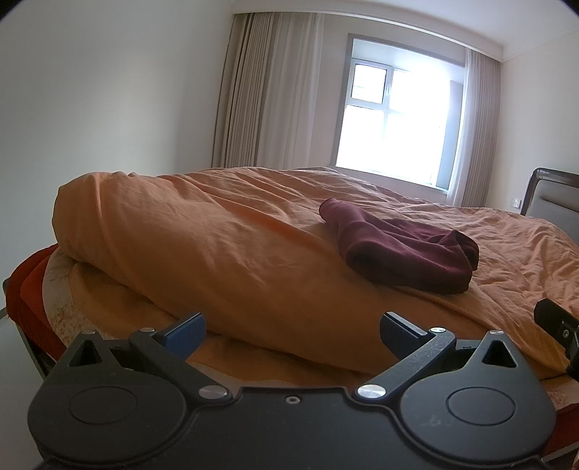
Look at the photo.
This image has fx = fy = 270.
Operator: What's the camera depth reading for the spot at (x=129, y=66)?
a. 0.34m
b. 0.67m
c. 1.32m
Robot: c
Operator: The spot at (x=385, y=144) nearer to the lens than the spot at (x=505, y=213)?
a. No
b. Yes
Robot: a
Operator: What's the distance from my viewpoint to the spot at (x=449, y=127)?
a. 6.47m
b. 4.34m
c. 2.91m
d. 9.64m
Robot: c
